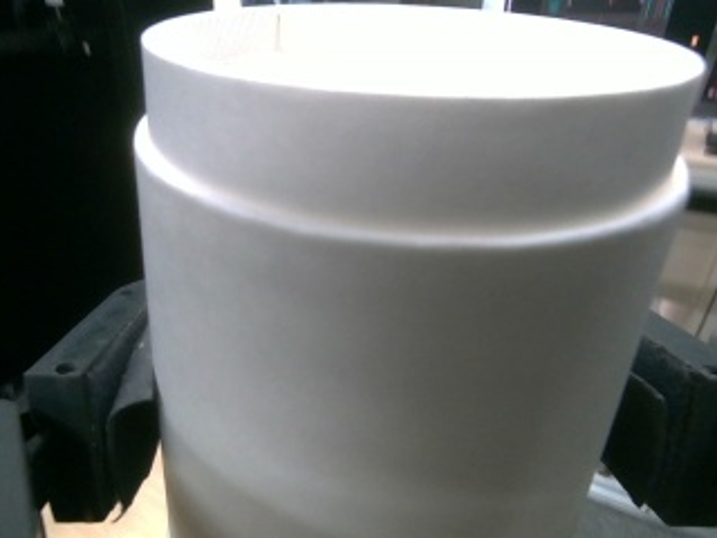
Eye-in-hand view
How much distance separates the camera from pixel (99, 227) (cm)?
130.7 centimeters
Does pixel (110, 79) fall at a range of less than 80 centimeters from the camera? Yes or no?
no
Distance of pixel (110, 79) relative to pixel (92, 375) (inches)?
55.0 inches
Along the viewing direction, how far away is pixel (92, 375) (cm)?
6.6 centimeters
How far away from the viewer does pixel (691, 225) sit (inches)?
53.1 inches
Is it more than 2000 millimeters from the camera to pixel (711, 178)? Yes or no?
no
